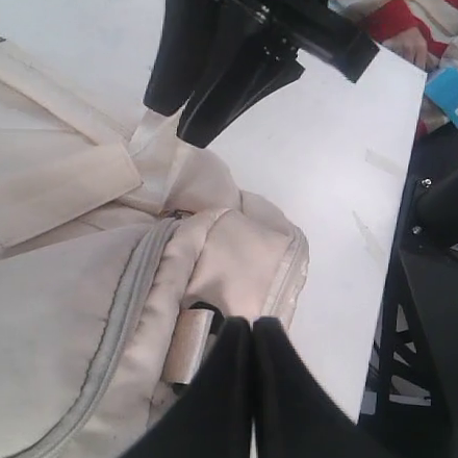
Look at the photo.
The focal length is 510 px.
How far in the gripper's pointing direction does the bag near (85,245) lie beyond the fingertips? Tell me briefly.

13.5 cm more.

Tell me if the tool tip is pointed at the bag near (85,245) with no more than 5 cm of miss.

No.

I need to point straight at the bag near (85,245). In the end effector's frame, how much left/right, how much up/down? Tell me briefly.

Move the gripper 8.0 cm left and 3.1 cm down.

